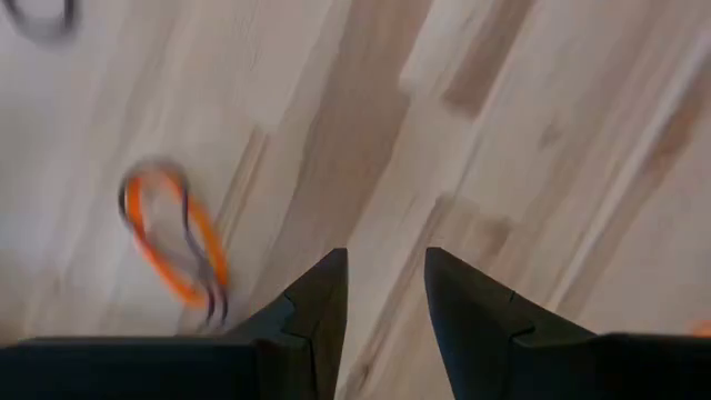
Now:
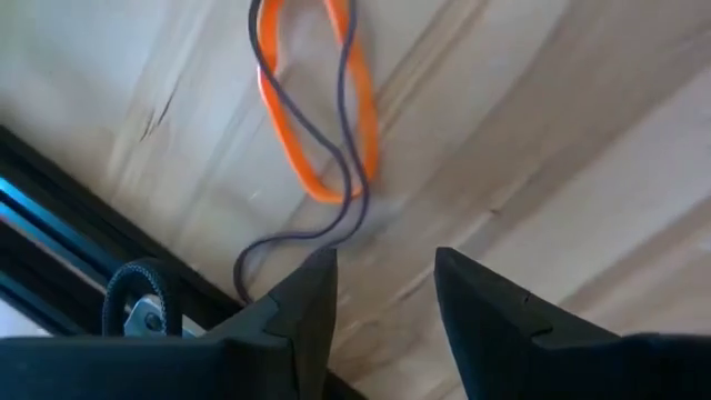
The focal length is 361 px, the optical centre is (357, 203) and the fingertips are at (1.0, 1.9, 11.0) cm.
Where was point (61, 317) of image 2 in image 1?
out of view
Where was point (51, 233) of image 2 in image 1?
out of view
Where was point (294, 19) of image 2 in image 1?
[150, 195]
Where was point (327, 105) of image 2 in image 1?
[180, 240]
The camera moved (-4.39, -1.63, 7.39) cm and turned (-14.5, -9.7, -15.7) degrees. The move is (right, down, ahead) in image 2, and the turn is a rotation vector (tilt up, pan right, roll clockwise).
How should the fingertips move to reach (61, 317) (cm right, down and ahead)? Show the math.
In image 1: out of view, so can't triangulate
Depth ~ 16.7 cm
Right of the camera ~ -13.9 cm
Down from the camera ~ 5.4 cm
From the fingertips = (right, down, depth) - fingertips = (-13.9, 5.4, 16.7) - (1.0, 1.9, 11.0) = (-14.9, 3.5, 5.7) cm
If I closed now, would that point be between the fingertips? no
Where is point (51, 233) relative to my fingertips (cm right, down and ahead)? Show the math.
In image 1: out of view, so can't triangulate
Depth ~ 15.1 cm
Right of the camera ~ -13.0 cm
Down from the camera ~ 1.3 cm
From the fingertips = (right, down, depth) - fingertips = (-13.0, 1.3, 15.1) - (1.0, 1.9, 11.0) = (-14.0, -0.6, 4.1) cm
If I closed now, would that point be between the fingertips? no
